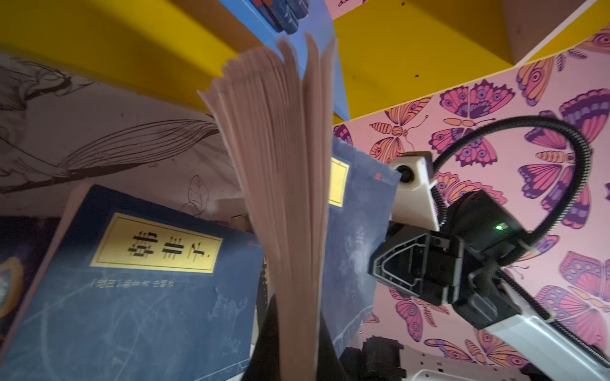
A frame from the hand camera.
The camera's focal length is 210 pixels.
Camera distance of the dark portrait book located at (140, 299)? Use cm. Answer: The camera is 14.4 cm from the dark portrait book located at (140, 299).
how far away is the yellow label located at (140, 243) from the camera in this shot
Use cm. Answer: About 14.3 cm from the camera.
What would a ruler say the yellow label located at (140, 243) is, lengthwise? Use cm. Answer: It's 8.7 cm long.
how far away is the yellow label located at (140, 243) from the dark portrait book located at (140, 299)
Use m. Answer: Straight line: 0.036 m.
